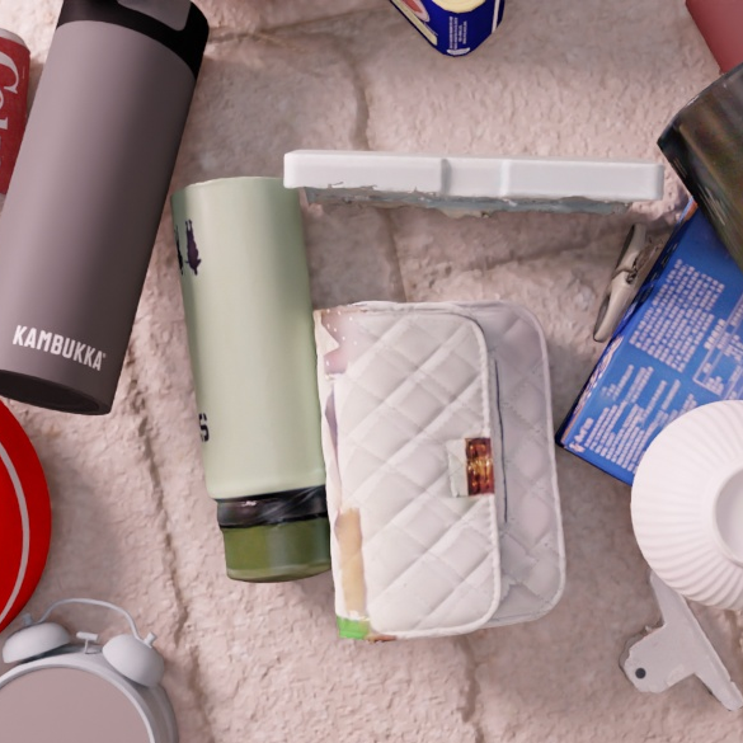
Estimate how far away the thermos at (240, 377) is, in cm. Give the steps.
Opposite edges: (233, 178), (281, 582)
Physical span across the view ≈ 24.0 cm
Span in the image = √((281 - 233)² + (582 - 178)²) = 407 px
Focal length ≈ 1170 px
Depth = focal length × physical span / span in the image = 1170 × 24.0 / 407 = 69.0 cm
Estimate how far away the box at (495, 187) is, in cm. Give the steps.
Opposite edges: (282, 177), (663, 194)
Physical span across the view ≈ 21.4 cm
Span in the image = √((663 - 282)² + (194 - 177)²) = 381 px
Depth = focal length × physical span / span in the image = 1170 × 21.4 / 381 = 65.7 cm
